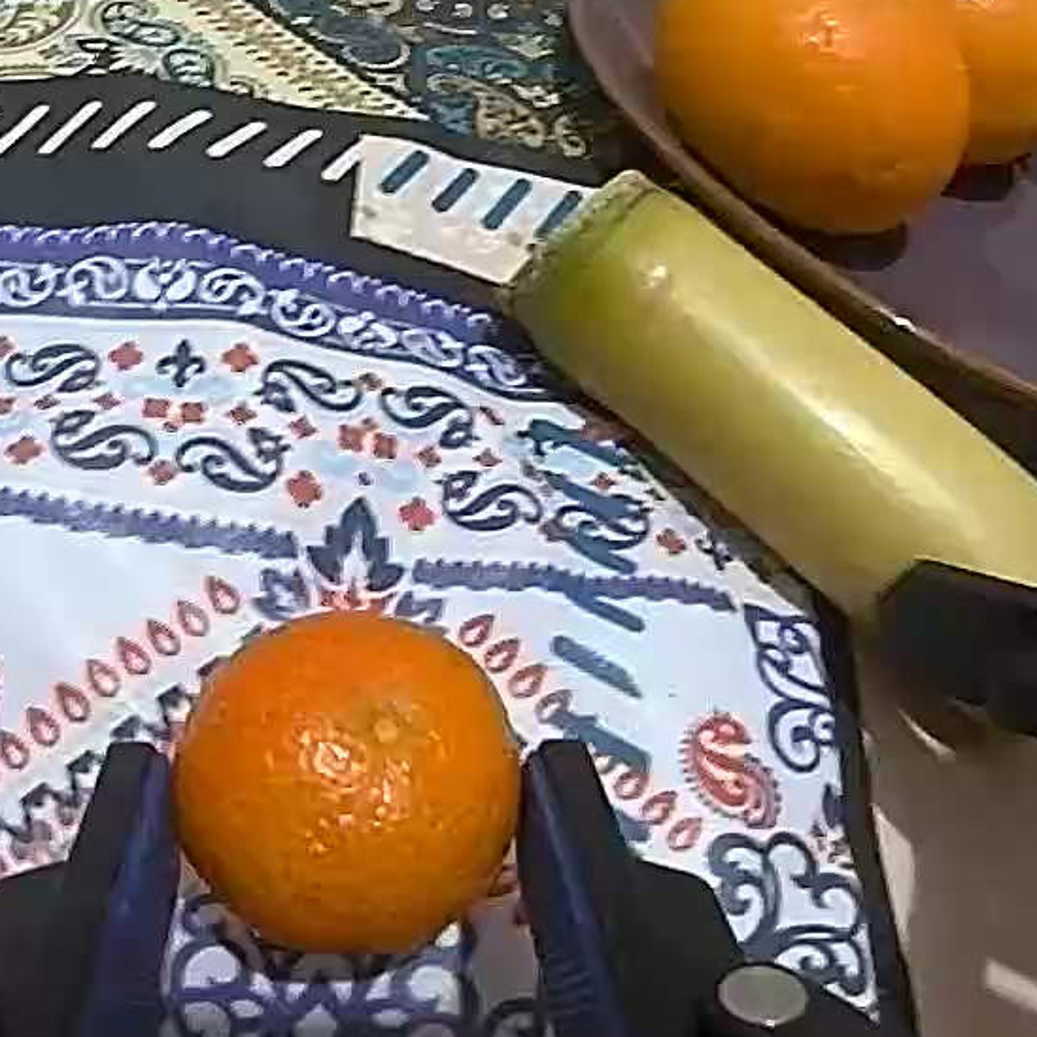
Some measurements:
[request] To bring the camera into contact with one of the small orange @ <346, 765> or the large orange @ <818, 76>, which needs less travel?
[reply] the small orange
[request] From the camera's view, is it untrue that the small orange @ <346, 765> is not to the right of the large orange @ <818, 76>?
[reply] no
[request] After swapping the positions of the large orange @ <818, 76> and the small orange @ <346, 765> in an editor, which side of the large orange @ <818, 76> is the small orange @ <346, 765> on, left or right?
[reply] right
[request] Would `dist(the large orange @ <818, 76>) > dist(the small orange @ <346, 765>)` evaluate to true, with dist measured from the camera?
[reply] yes
